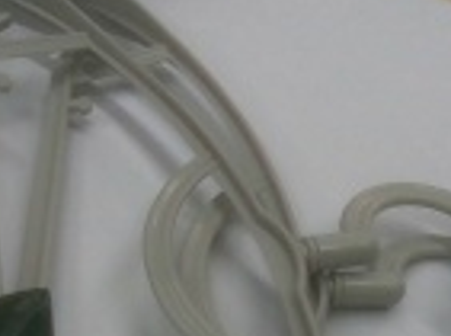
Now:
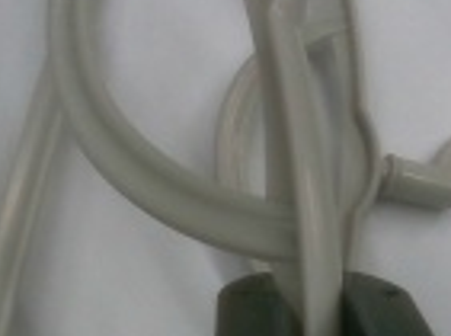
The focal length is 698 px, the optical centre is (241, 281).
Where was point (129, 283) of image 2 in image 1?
out of view
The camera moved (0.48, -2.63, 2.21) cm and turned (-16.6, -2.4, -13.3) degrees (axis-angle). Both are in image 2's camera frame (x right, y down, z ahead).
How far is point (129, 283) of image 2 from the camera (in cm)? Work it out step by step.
Same point in image 1: out of view, so can't triangulate
Depth by eye: about 19.5 cm
